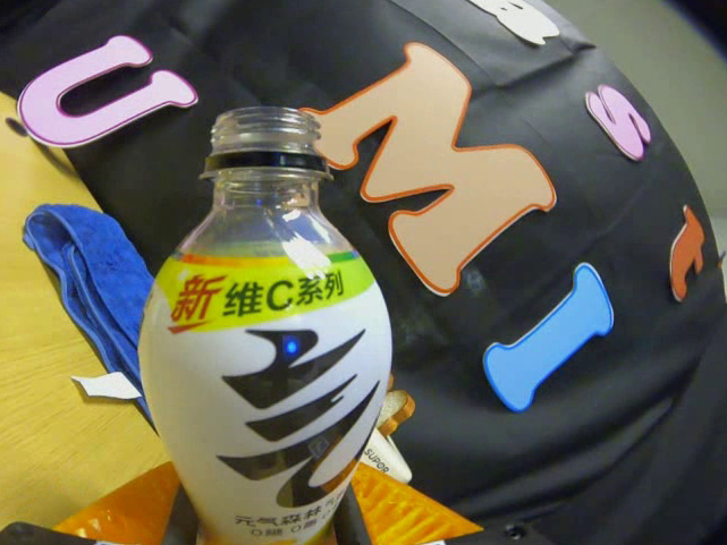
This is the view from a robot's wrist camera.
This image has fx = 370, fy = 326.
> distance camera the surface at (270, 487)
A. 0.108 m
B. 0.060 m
B. 0.060 m
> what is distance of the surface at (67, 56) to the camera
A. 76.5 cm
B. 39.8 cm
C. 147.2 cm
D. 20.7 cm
B. 39.8 cm
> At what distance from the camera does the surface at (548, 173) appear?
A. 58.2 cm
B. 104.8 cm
A. 58.2 cm
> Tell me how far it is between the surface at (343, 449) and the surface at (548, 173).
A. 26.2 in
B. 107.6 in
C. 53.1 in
A. 26.2 in
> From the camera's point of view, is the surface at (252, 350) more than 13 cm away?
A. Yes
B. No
B. No
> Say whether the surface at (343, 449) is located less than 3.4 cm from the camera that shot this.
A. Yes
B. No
B. No
